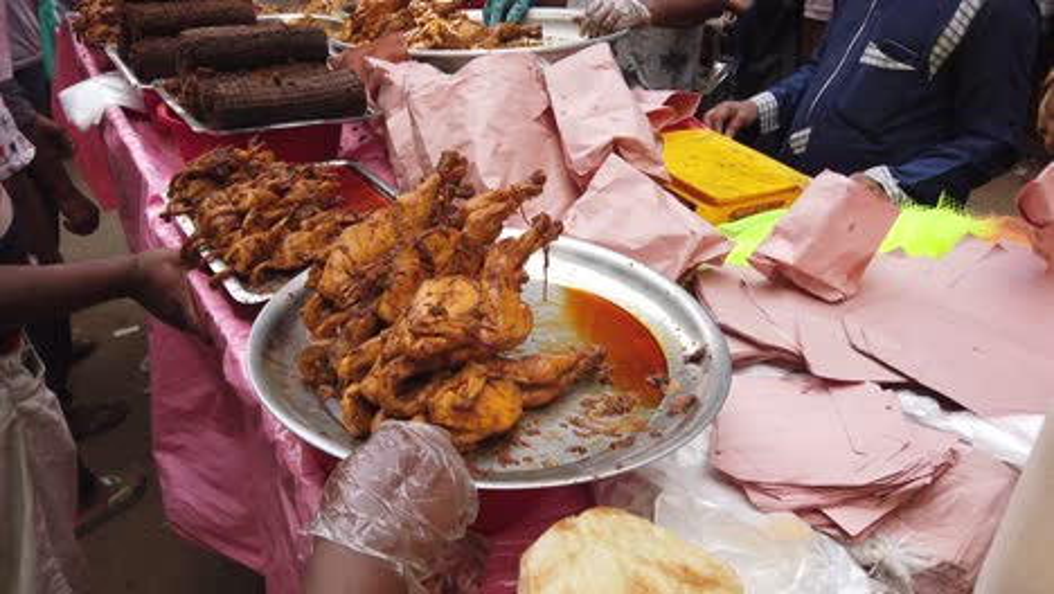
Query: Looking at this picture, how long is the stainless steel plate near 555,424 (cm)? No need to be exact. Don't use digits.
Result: Forty-six centimetres.
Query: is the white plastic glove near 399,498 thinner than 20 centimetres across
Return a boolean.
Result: True
